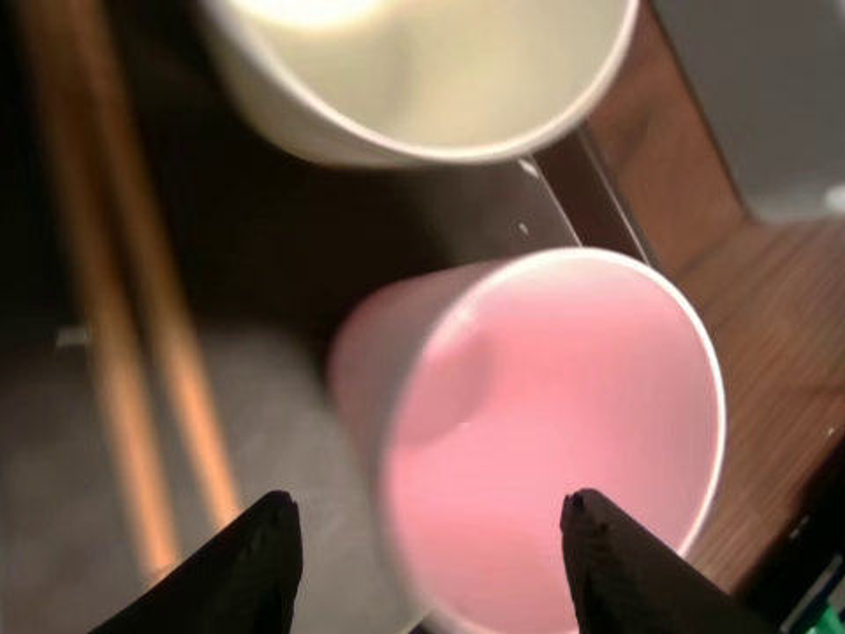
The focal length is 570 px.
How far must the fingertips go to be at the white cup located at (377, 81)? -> Straight-line range from the fingertips to the white cup located at (377, 81): 0.124 m.
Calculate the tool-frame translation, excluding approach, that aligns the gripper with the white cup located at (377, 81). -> The sideways and vertical offset from the gripper's axis to the white cup located at (377, 81) is 0.014 m to the left and 0.061 m up.
